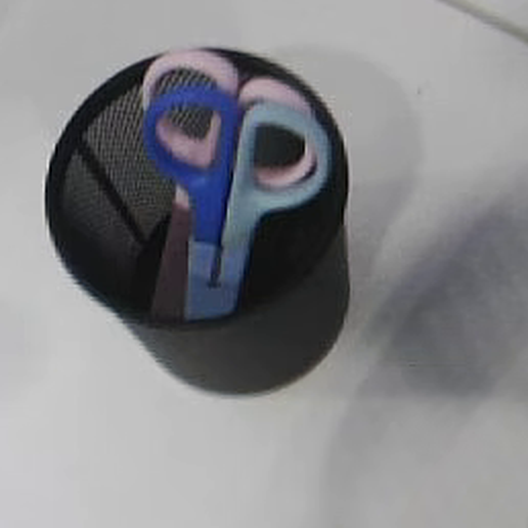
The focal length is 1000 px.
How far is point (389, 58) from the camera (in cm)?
37.1
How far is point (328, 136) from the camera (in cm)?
26.3
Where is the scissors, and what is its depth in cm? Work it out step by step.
Pixel: (228, 195)
Edge pixels: (176, 185), (327, 177)
Size in the image = √((327 − 176)² + (185 − 177)²) = 151 px
Actual size ≈ 4.1 cm
Distance = focal length × actual size ÷ size in the image = 1000 × 4.1 ÷ 151 = 27.2 cm
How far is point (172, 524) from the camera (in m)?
0.35
